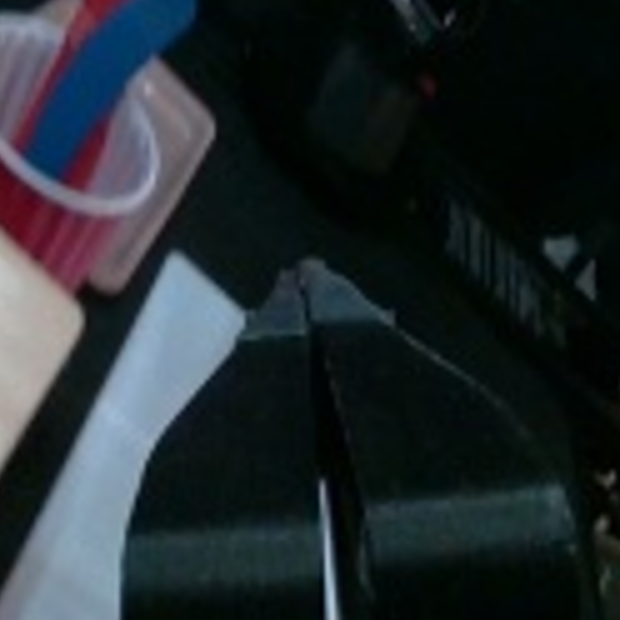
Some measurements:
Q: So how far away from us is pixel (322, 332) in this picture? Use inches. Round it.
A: 5 in
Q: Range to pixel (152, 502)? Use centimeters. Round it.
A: 8 cm
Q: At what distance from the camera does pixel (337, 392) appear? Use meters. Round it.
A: 0.10 m
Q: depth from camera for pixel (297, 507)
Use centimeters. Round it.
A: 8 cm
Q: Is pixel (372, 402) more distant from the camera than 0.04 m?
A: yes
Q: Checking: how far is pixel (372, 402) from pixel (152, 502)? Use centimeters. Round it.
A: 3 cm
